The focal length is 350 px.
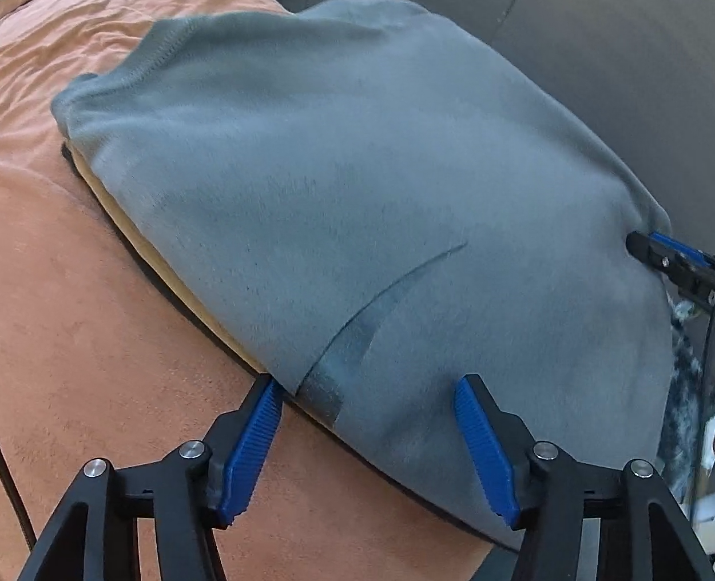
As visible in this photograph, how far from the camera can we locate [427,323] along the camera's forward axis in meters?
0.122

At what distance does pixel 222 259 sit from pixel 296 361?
0.041 metres

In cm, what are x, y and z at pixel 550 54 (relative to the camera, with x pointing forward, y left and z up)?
(69.4, -52.6, 64.7)

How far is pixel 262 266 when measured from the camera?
0.370 feet

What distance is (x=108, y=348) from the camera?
11.7cm

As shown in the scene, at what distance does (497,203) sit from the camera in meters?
0.150

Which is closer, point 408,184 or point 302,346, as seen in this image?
point 302,346

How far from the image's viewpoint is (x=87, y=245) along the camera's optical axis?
130 mm

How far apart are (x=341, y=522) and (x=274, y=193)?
0.421ft

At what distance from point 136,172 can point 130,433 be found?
0.328 ft

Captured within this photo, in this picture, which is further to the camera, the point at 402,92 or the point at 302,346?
the point at 402,92

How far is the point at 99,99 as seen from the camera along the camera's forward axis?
0.119 metres

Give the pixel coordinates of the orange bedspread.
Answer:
(19,293)

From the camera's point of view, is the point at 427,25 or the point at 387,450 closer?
the point at 387,450

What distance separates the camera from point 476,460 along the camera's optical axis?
0.289ft

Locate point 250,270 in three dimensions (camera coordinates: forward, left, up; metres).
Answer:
(0.111, 0.035, 0.006)

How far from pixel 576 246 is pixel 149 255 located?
0.196 m

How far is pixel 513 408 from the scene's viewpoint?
0.407 ft
